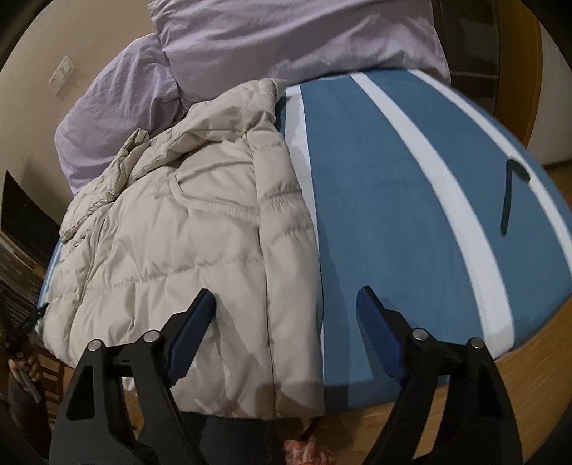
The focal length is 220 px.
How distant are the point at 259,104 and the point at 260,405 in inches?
11.13

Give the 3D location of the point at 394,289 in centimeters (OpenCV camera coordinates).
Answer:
(6.7, 3.5, 12.0)

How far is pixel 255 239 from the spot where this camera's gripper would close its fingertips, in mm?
37

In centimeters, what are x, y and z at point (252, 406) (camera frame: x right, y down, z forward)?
(-1.6, 8.4, 8.1)

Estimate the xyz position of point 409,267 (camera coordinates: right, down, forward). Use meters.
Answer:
(0.080, 0.022, 0.124)

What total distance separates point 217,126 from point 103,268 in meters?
0.200

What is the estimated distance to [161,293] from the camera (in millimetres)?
132

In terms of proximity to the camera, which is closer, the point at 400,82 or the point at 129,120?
the point at 400,82

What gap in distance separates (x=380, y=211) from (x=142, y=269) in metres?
0.201

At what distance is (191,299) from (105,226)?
0.224 metres

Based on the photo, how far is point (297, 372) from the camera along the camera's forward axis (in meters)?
0.083

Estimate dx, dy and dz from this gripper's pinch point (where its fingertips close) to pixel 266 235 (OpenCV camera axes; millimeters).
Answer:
(-12, -35, 1)

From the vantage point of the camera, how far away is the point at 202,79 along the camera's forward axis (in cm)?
35.9

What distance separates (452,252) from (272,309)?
0.122 m

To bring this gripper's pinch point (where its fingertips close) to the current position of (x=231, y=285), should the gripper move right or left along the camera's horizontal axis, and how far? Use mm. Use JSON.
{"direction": "left", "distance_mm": 30}

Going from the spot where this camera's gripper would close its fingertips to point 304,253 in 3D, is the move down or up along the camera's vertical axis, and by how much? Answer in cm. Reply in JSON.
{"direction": "up", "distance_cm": 2.5}

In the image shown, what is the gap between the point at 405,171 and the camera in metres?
0.167

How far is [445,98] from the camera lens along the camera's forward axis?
21.7 cm

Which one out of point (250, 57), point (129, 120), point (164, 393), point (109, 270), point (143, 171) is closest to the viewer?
point (164, 393)

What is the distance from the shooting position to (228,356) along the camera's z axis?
95 mm

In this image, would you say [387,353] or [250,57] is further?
[250,57]

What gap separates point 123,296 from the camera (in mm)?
148

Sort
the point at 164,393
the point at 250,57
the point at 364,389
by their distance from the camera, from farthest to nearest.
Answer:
1. the point at 250,57
2. the point at 364,389
3. the point at 164,393

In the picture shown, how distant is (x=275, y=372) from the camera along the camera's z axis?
0.086 meters

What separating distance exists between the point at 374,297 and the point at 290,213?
74 millimetres

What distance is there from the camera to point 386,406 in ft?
0.267

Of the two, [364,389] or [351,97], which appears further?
[351,97]
